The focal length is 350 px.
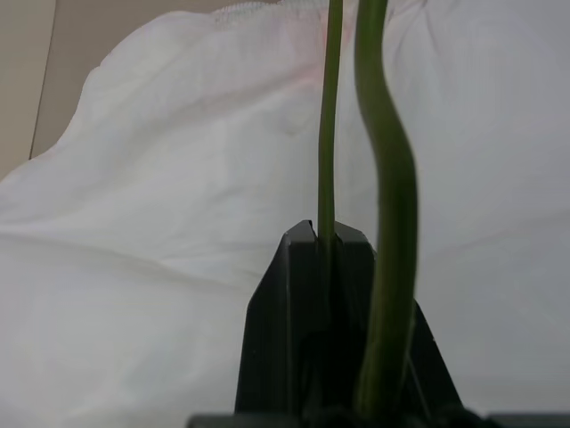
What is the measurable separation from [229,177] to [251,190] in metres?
0.017

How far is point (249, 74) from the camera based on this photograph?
0.757 feet

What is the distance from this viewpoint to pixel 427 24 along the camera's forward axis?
0.739 feet

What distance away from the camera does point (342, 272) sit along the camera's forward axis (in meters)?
0.069

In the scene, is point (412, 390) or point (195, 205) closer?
point (412, 390)

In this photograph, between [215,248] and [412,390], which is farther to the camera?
[215,248]

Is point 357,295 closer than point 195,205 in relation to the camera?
Yes

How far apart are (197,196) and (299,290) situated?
0.171m

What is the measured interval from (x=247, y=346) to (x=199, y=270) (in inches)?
6.07

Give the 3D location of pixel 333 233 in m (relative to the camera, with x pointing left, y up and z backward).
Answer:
(-0.011, -0.005, -0.079)

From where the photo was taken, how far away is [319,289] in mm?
66

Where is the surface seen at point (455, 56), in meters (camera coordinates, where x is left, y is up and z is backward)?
(-0.109, 0.099, -0.220)

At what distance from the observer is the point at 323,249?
0.076 metres

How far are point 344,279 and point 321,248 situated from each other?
0.42 inches

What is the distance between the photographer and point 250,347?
0.207ft

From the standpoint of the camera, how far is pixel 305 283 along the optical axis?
0.218 ft

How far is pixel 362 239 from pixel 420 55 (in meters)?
0.194

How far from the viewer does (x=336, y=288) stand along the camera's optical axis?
0.069 metres

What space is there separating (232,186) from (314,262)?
0.518 feet

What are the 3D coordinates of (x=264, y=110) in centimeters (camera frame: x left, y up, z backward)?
(1.3, 6.8, -23.2)

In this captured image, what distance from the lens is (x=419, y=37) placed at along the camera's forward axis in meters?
0.224
